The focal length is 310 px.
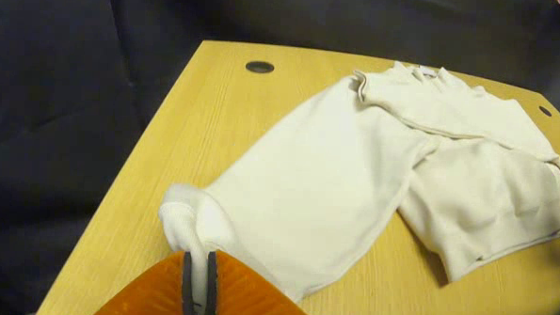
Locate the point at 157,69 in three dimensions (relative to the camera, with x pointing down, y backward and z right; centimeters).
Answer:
(-25.1, -67.3, -29.8)

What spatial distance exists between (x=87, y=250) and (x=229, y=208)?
0.411ft

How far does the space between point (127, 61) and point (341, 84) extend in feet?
1.71

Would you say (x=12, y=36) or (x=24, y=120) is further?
(x=24, y=120)

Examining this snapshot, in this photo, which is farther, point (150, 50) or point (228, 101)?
point (150, 50)

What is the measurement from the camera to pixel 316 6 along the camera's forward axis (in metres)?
0.57

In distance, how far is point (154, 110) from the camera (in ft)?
2.47

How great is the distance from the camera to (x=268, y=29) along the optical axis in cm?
61.7

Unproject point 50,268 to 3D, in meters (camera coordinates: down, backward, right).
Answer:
(0.427, -0.678, -0.676)

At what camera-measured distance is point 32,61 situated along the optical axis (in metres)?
0.41

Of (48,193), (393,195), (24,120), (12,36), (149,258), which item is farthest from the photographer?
(48,193)

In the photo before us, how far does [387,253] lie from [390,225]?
0.04 metres

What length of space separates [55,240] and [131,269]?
0.72 m

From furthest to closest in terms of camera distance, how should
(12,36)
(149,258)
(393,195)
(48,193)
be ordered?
(48,193) → (12,36) → (393,195) → (149,258)

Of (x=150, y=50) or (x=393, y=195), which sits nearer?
(x=393, y=195)

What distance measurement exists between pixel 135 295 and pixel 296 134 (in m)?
0.27

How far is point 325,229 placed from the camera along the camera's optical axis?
0.25 metres

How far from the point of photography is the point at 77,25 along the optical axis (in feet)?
1.52

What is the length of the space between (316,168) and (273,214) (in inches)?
3.10

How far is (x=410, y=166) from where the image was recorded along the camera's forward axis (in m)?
0.30

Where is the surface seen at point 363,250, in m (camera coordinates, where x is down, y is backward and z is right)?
(0.090, -0.243, 0.075)

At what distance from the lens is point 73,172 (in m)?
0.63

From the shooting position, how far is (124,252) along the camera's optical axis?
0.664 feet
